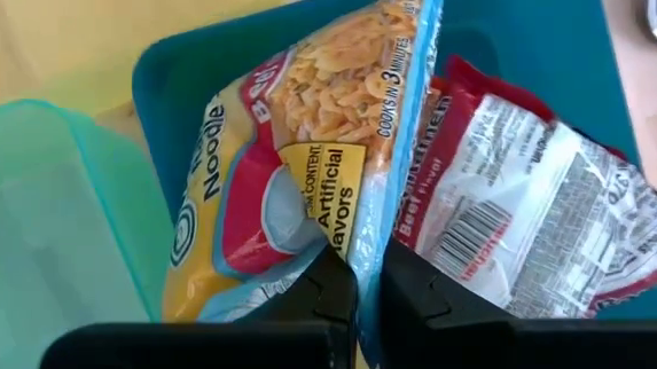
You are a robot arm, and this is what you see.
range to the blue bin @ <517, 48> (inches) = 7.6
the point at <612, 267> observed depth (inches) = 5.1
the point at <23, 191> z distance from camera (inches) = 8.4
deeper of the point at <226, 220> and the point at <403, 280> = point at <226, 220>
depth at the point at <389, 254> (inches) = 3.4
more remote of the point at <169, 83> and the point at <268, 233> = point at <169, 83>
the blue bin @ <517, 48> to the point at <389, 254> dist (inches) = 6.3
